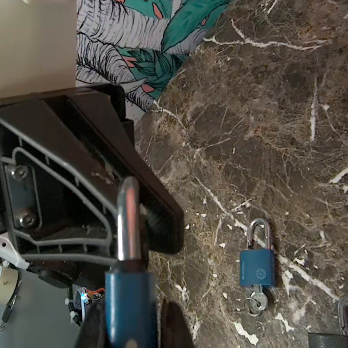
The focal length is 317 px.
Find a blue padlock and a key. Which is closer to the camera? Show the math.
Blue padlock: pixel (129, 315), depth: about 7.5 cm
Key: pixel (254, 303), depth: about 32.6 cm
Compare the depths: 7.5 < 32.6
Closer to the camera: blue padlock
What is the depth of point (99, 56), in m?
0.697
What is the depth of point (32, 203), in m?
0.140
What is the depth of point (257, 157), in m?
0.415
